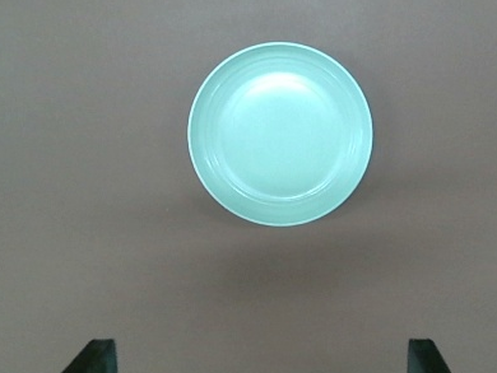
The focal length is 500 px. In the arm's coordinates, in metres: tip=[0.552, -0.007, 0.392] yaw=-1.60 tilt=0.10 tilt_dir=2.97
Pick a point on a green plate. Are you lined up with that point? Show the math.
Green plate: at (280, 134)
Spot straight below the gripper: (290, 154)
Gap right in the image ≈ -0.011 m
Gap up in the image ≈ 0.023 m
Image right, in the arm's axes = (cos(yaw), sin(yaw)) = (cos(-1.60), sin(-1.60)) = (-0.029, -1.000)
Image up, in the arm's axes = (-sin(yaw), cos(yaw)) = (1.000, -0.029)
Move = gap right × image right + gap up × image up = -0.011 × (-0.029, -1.000) + 0.023 × (1.000, -0.029) = (0.023, 0.010) m
Target = tip + move = (0.552, -0.007) + (0.023, 0.010) = (0.575, 0.003) m
Distance to move = √(0.023² + 0.010²) = 0.025 m
Lined up (within 0.02 m)? 0.025 ≥ 0.02, so no
